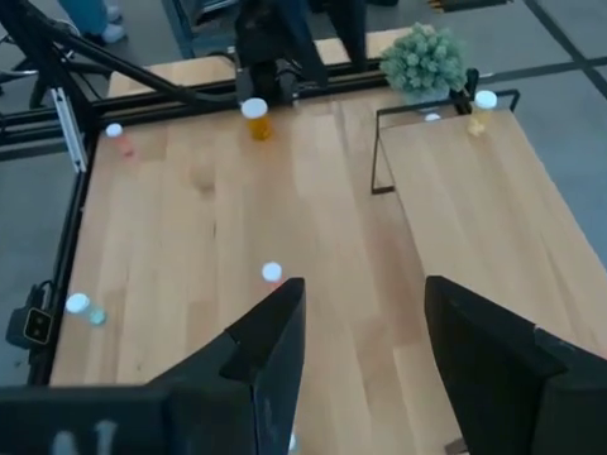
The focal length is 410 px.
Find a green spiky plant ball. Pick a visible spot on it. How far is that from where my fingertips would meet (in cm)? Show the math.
Where the fingertips would meet: pixel (370, 295), depth ≈ 10.9 cm
Green spiky plant ball: pixel (425, 56), depth ≈ 70.7 cm
Ahead = object depth - fingertip depth = 70.7 - 10.9 = 59.8 cm
Right of the fingertips ≈ 15.6 cm
Down from the fingertips ≈ -31.8 cm
Total distance = √(ahead² + right² + down²) = √(59.8² + 15.6² + (-31.8)²) = 69.5 cm
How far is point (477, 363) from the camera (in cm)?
7.5
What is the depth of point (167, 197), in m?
0.729
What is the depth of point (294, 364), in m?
0.077
